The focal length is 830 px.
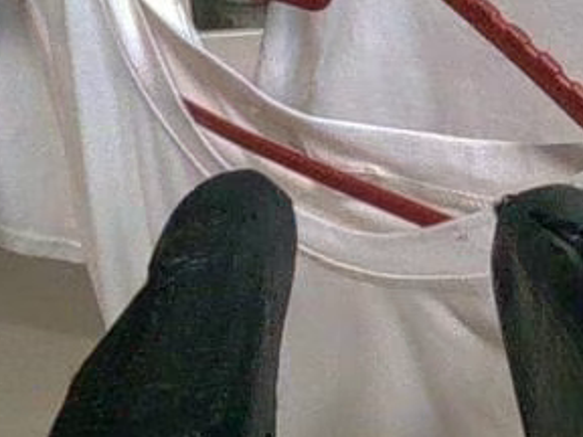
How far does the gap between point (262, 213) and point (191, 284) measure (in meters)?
0.017

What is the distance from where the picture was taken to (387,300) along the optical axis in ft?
0.943

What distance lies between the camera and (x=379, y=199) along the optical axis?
267mm

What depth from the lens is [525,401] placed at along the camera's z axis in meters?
0.089

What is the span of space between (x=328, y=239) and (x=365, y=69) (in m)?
0.069

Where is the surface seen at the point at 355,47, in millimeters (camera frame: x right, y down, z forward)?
(24, -64, 305)

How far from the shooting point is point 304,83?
312 mm

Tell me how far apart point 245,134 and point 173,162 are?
0.136 ft

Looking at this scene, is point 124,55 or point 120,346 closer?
point 120,346

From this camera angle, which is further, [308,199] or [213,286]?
[308,199]

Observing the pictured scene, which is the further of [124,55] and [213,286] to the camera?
[124,55]

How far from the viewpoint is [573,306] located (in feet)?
0.240

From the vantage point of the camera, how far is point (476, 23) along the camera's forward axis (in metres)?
0.206

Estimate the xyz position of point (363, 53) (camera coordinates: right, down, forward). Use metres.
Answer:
(0.027, -0.062, 0.305)

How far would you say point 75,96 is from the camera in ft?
1.072

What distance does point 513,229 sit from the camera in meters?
0.088

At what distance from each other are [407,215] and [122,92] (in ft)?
0.429

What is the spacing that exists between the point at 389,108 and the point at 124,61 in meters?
0.104

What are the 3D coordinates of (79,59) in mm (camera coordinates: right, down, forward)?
(-83, -62, 321)

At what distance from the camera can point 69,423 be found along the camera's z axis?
2.61 inches

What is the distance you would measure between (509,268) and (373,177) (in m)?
0.179
